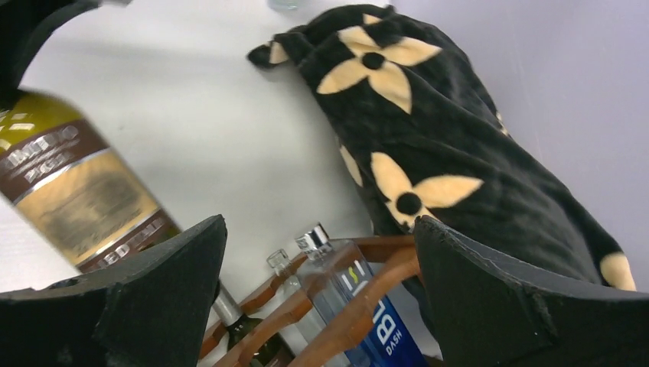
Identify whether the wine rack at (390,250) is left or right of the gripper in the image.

Right!

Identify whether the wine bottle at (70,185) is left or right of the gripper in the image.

Left!

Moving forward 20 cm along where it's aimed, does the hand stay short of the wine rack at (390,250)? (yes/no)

no

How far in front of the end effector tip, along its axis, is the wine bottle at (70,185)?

Close to 6.1 cm.

